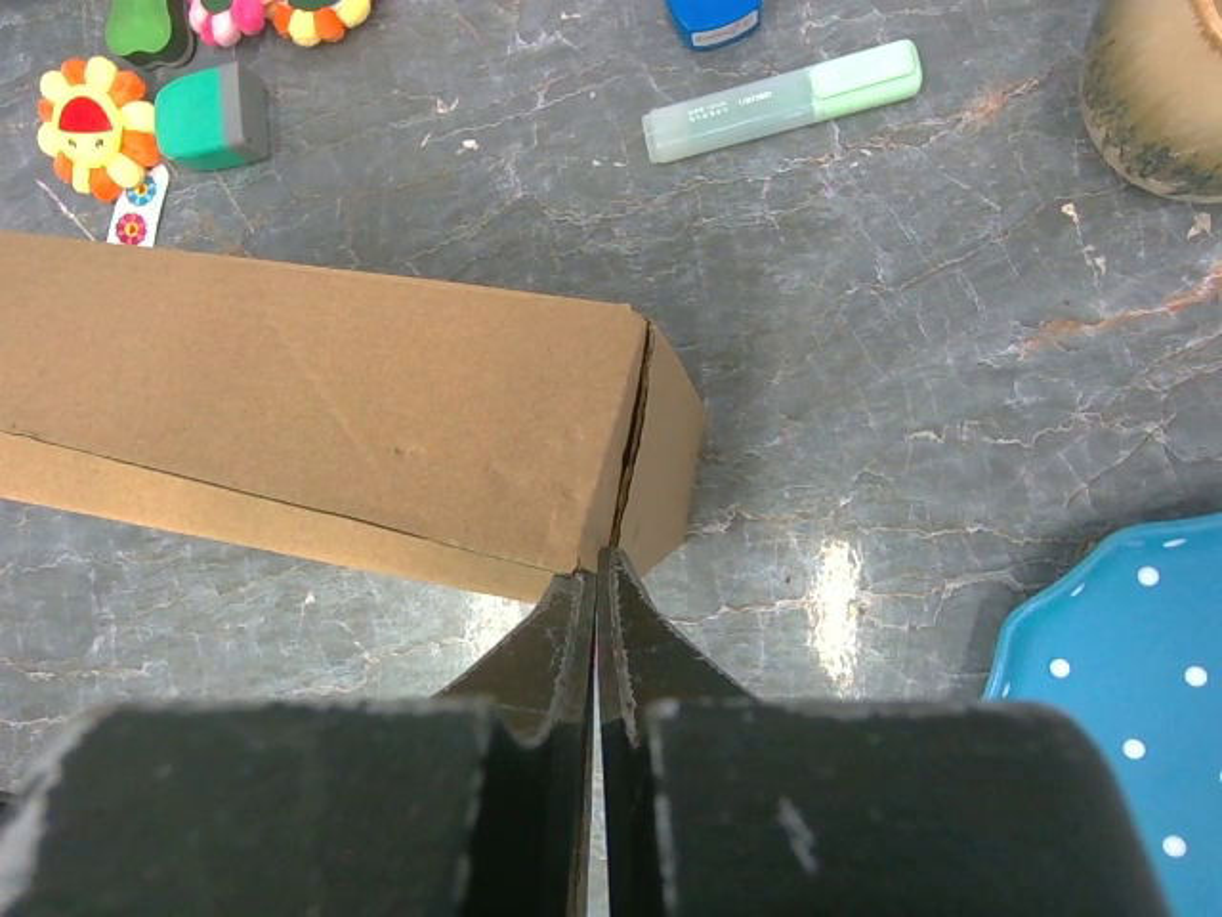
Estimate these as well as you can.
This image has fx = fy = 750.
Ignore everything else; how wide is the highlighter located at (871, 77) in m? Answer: 0.022
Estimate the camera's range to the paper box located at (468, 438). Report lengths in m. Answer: 0.149
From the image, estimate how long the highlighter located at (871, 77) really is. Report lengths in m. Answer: 0.116
